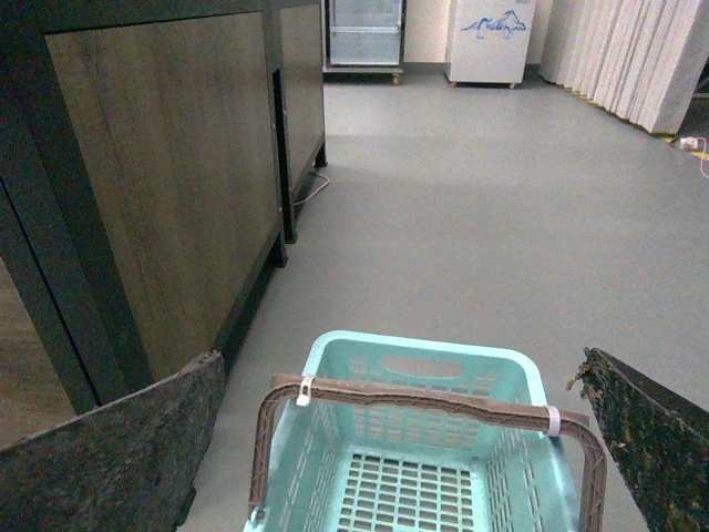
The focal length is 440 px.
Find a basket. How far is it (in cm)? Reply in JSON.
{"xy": [392, 451], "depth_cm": 64.6}
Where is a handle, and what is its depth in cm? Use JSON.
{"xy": [493, 412], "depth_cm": 34.2}
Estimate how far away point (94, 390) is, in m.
0.451
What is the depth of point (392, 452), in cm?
64.6
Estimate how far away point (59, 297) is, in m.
0.391
